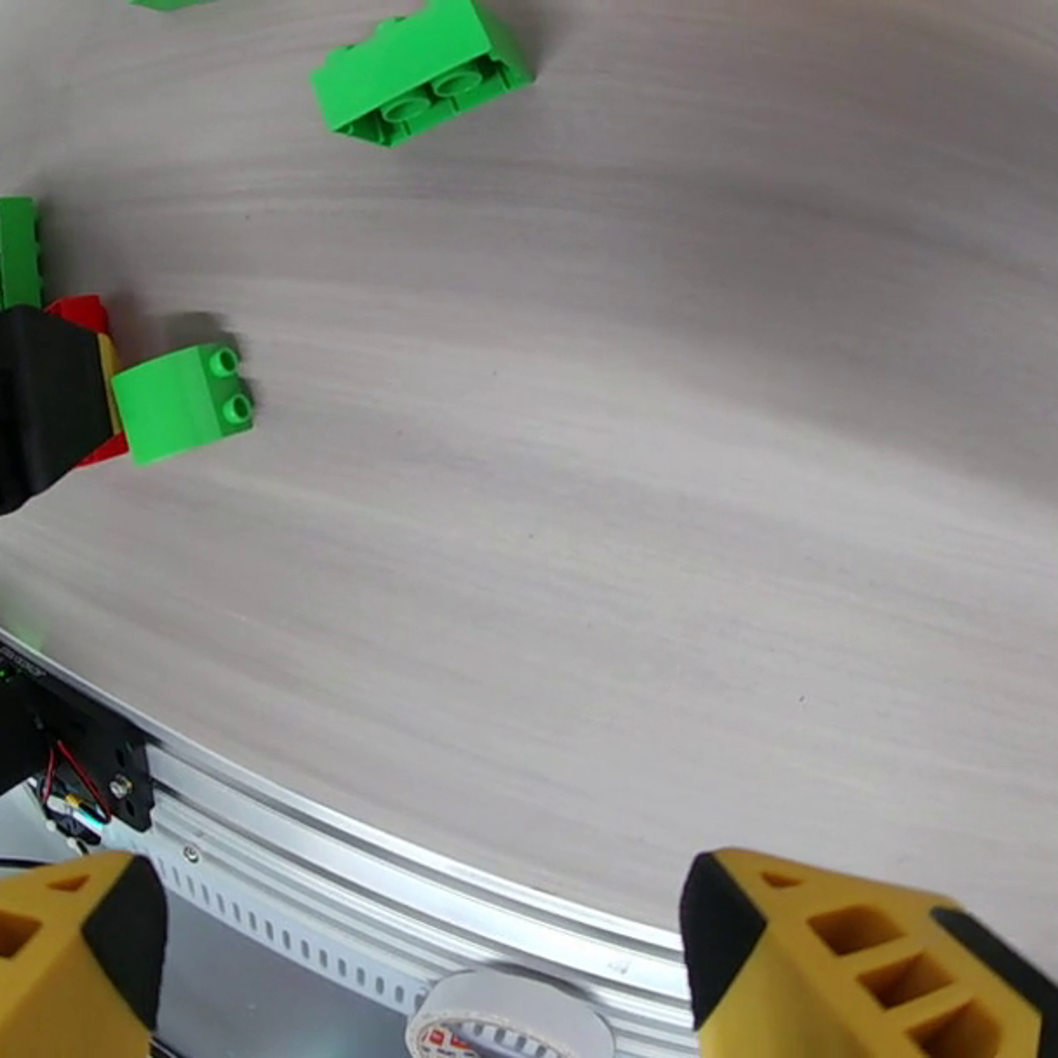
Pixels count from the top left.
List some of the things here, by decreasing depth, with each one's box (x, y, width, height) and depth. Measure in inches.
1. white tape roll: [407, 969, 207, 89], 9.6 in
2. green toy brick: [313, 0, 221, 148], 5.7 in

